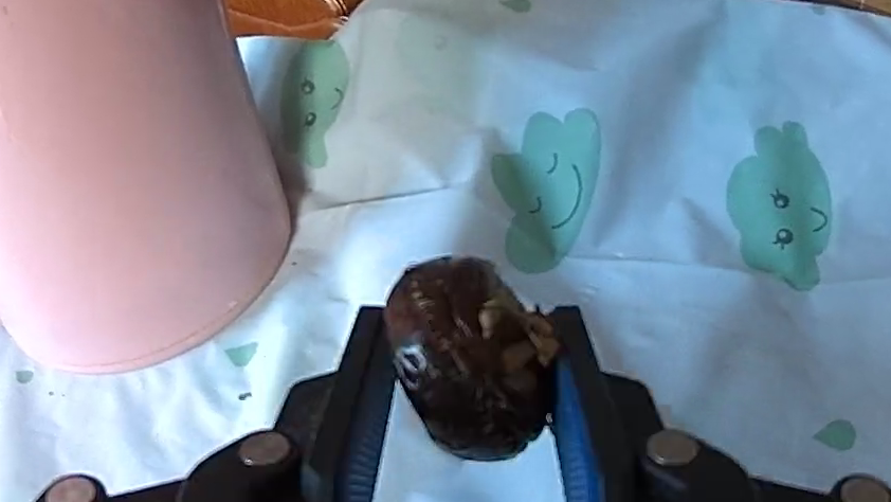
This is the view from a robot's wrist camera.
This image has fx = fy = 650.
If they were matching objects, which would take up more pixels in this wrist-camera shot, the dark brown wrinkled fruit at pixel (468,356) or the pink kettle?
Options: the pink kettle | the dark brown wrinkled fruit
the dark brown wrinkled fruit
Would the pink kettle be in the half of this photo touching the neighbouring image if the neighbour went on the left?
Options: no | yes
yes
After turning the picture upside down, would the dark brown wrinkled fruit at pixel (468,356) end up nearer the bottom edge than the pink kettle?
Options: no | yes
no
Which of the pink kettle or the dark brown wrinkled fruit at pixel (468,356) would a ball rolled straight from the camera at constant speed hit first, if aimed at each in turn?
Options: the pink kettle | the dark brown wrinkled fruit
the dark brown wrinkled fruit
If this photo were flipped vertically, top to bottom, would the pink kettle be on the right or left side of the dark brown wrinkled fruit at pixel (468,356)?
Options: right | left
left
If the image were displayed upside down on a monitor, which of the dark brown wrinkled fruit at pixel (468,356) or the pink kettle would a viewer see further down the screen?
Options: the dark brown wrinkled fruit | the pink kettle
the pink kettle
